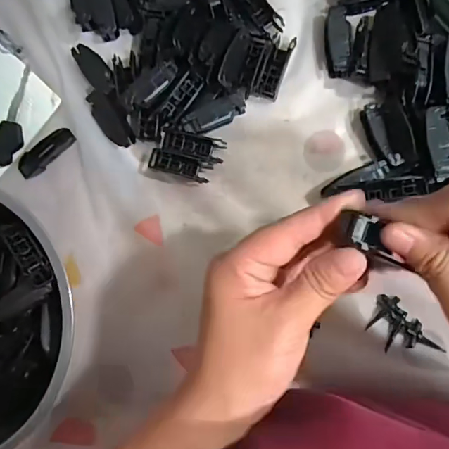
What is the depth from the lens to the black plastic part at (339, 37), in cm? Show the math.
Opposite edges: (338, 6), (337, 77)
Actual size parallel to the image plane: about 5.3 cm
Size in pixels = sqrt((338 - 337)^2 + (77 - 6)^2) = 71 px
Focal length: about 450 px
Depth = focal length * actual size / size in pixels = 450 * 5.3 / 71 = 33.6 cm
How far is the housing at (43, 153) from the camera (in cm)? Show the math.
Opposite edges: (20, 172), (72, 132)
Actual size parallel to the image plane: about 5.2 cm
Size in pixels = sqrt((72 - 20)^2 + (172 - 132)^2) = 66 px
Depth = focal length * actual size / size in pixels = 450 * 5.2 / 66 = 35.5 cm
